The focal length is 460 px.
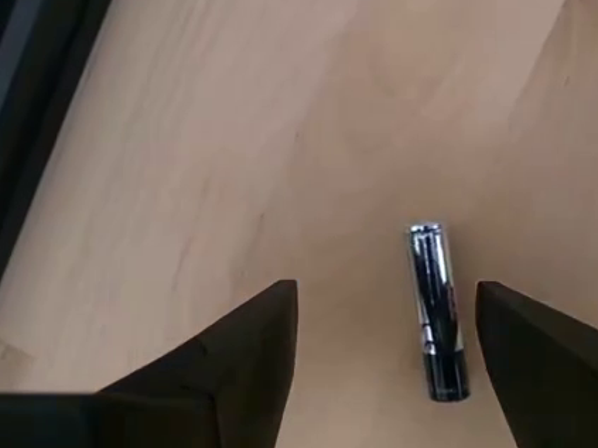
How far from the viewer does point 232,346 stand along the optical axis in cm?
7.2

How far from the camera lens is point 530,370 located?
0.078 metres

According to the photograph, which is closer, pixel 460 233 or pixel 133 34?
pixel 460 233

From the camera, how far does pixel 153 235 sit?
0.128 meters

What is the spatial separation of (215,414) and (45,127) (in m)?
0.105

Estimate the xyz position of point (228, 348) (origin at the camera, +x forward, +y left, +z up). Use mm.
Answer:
(71, 10, -19)

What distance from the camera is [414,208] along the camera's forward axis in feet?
0.363

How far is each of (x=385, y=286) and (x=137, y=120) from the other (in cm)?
7.9

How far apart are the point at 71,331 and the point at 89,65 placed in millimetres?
73

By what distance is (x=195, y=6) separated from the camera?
12.4 cm

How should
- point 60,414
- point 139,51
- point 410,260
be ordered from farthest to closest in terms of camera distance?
point 139,51
point 410,260
point 60,414

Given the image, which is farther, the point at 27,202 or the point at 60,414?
the point at 27,202

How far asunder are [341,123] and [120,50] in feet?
0.211

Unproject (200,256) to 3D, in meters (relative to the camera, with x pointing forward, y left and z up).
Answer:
(0.125, 0.026, -0.009)

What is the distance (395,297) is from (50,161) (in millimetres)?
102

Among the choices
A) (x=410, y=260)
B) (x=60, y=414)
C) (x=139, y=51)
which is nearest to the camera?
(x=60, y=414)

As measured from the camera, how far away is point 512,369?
84mm

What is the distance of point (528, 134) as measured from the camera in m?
0.104

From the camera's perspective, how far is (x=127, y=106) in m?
0.130

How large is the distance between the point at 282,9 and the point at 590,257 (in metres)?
0.098

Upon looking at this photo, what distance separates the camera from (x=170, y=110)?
0.126 metres

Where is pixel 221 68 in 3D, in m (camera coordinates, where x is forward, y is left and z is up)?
(0.123, 0.020, 0.041)
